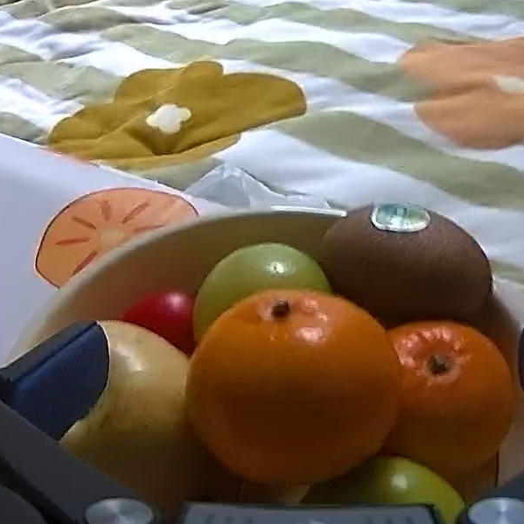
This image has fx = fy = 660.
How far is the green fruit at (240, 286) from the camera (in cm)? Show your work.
Physical size ≈ 4.7 cm
Edges: (195, 304), (313, 259)
Apparent size = √((313 − 195)² + (304 − 259)²) = 126 px
Depth = focal length × physical size / apparent size = 660 × 4.7 / 126 = 24.6 cm
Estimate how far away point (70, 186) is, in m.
0.36
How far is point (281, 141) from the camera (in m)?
0.68
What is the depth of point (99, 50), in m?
0.91
